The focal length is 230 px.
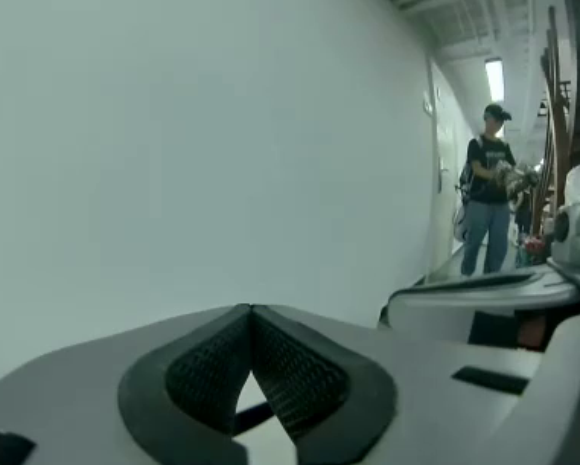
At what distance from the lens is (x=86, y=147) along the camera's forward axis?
345mm

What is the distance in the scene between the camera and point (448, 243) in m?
2.645

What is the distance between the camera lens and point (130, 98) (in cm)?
38.2

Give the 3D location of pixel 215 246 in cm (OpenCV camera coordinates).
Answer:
(-20.4, 4.2, 61.7)

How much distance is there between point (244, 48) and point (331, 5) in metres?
0.632

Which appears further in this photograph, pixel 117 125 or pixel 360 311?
pixel 360 311

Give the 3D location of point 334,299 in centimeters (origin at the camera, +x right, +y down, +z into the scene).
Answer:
(20.5, 31.0, 107.8)

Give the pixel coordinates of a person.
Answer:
(489, 183)

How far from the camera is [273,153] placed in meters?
0.691

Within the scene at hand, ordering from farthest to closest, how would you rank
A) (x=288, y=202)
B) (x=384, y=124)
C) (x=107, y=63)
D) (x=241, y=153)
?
(x=384, y=124)
(x=288, y=202)
(x=241, y=153)
(x=107, y=63)

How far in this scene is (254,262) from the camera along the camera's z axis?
725 millimetres

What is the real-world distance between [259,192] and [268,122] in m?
0.223

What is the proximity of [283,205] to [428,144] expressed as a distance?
1647mm

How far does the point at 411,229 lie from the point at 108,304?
178.6 centimetres

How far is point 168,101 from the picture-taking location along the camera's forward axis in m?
0.443

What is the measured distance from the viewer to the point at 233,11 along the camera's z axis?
489 mm

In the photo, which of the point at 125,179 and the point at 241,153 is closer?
the point at 125,179

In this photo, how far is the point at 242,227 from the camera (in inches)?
26.30
